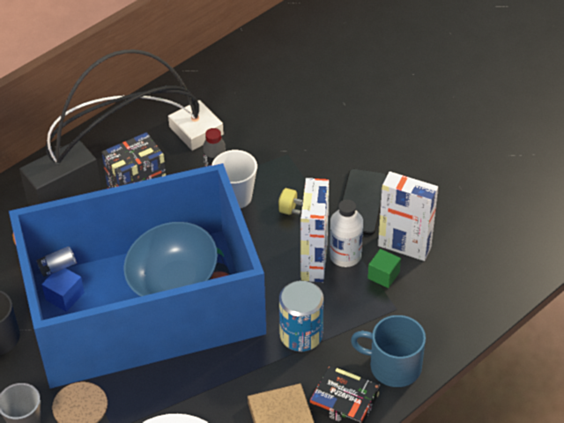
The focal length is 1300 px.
how far away is the charger @ (289,202) from the camera in this shot
Report lengths in m. Use a full sentence. The distance between the lens and the charger @ (289,202) is 2.41 meters.
need distance point (1,334) to the can @ (300,315)
Report lengths in m. Use a full sentence. A straight line from point (1,334) to the can @ (300,315) would be 0.51 meters long.
From where this photo was taken, how far away is the can @ (300,315)? Report lengths in m. Use a full sentence. The depth of the can @ (300,315) is 2.16 meters.
What distance separates the phone @ (366,196) from the camera? Report lengths in m. Use a full sentence. Looking through the camera, the phone @ (366,196) is about 2.46 meters away.
The bottle @ (345,234) is how far from the camera? Report lengths in m. Use a full sentence. From the viewpoint of this photo, the bottle @ (345,234) is 2.29 meters away.
What distance is point (70,355) from the camera at? Report lengths in m. Use a full sentence. Point (70,355) lies at roughly 2.15 meters from the camera.
